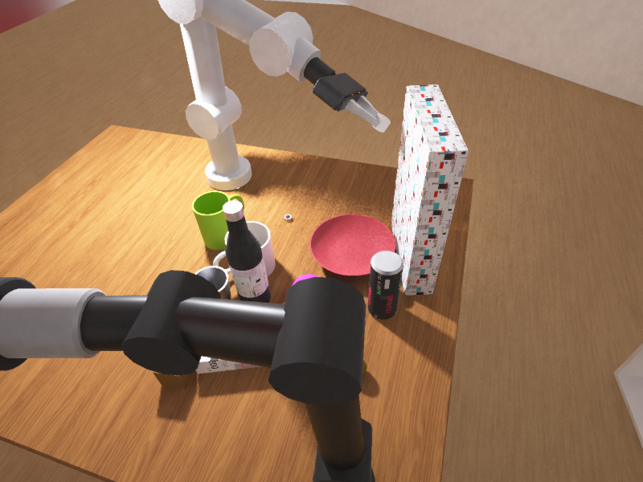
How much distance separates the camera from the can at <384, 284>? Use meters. 0.680 m
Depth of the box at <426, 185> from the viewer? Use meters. 0.604 m
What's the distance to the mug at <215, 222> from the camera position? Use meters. 0.838 m
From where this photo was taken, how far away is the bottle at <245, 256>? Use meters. 0.680 m
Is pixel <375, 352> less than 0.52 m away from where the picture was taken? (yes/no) no
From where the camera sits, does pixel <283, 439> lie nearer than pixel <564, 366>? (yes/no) yes
